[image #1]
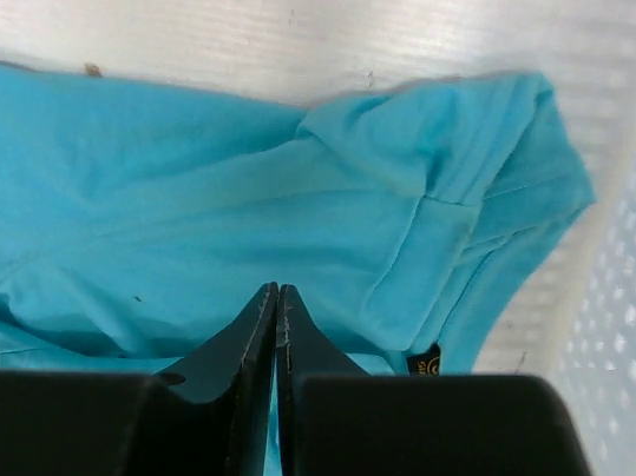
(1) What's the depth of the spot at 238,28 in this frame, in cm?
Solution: 16.6 cm.
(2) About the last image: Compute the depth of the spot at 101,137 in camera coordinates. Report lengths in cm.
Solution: 17.9 cm.
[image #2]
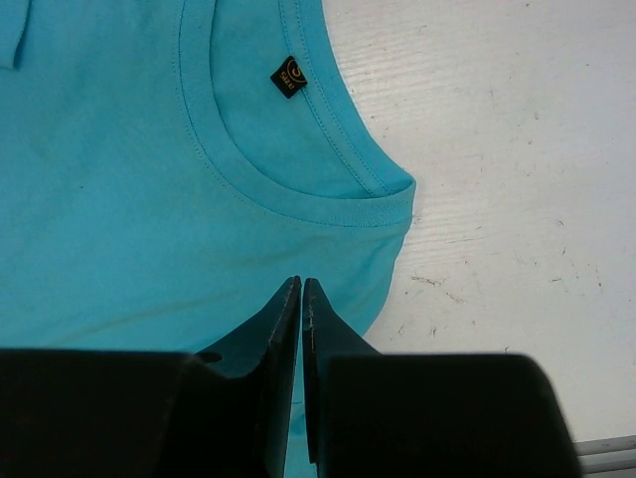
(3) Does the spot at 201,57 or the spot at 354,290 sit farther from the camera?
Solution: The spot at 354,290.
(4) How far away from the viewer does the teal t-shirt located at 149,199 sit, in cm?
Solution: 22.9 cm.
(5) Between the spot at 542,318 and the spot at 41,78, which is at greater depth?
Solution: The spot at 542,318.
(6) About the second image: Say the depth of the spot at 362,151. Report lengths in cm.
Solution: 22.1 cm.
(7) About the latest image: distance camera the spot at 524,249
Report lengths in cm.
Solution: 23.8 cm.
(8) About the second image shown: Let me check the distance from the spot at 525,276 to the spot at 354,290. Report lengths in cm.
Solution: 10.8 cm.
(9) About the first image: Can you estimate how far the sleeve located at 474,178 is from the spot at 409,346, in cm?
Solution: 7.5 cm.
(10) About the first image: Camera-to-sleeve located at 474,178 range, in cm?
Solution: 17.1 cm.
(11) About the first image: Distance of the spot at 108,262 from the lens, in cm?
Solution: 20.1 cm.
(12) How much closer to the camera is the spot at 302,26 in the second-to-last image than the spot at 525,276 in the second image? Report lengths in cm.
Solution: 7.8 cm.
